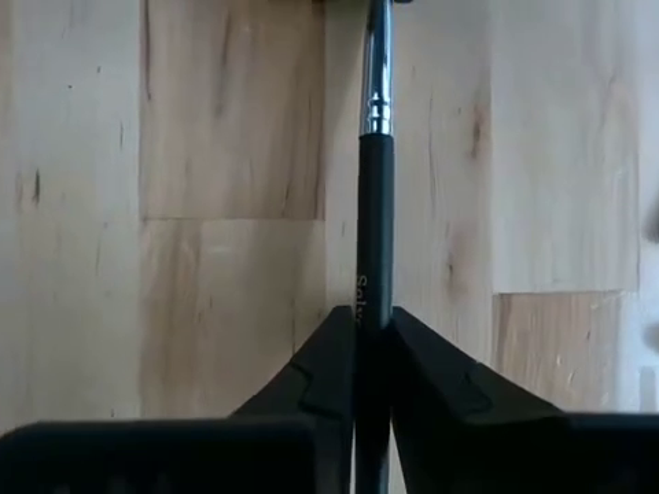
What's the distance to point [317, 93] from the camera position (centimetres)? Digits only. 10.0
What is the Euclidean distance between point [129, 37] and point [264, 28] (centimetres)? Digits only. 2.9
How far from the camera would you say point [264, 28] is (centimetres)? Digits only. 9.8
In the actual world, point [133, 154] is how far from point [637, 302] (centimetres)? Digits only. 12.9
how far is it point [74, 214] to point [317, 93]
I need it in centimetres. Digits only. 5.9
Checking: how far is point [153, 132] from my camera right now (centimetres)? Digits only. 9.5
